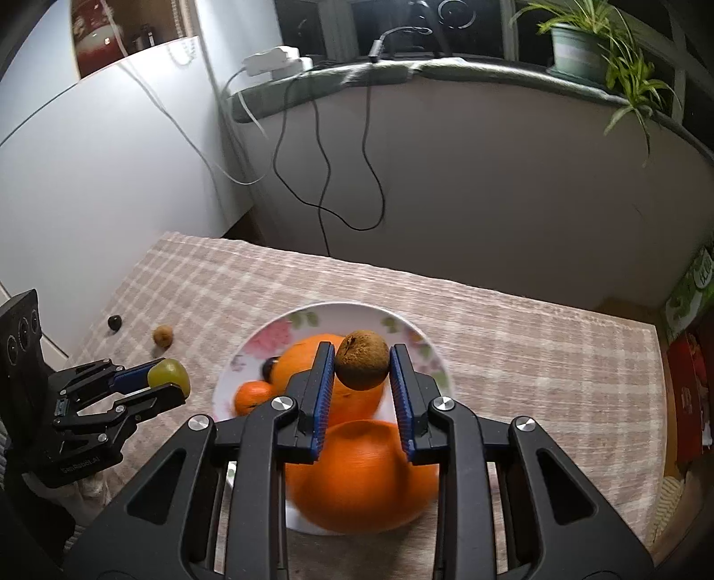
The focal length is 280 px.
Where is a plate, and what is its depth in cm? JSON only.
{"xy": [402, 330], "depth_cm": 20.6}
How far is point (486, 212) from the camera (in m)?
0.48
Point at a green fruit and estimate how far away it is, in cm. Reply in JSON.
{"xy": [168, 374], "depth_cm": 14.9}
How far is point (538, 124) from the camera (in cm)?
31.8
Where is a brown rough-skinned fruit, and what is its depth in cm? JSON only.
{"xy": [362, 366], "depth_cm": 11.1}
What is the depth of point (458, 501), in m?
0.04
